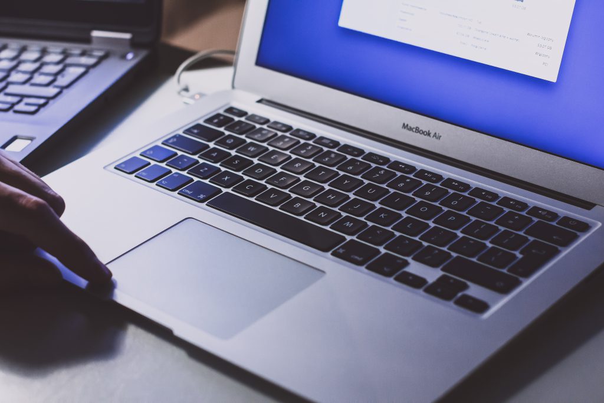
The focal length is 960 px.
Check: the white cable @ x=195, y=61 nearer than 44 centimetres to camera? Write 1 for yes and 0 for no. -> 0
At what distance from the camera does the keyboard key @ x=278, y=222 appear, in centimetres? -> around 59.8 centimetres
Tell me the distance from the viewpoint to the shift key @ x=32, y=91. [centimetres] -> around 73.1 centimetres
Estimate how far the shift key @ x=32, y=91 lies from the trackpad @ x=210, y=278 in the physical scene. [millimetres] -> around 265 millimetres
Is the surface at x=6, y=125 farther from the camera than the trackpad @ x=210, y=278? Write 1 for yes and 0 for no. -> 1
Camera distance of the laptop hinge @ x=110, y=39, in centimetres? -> around 82.1 centimetres
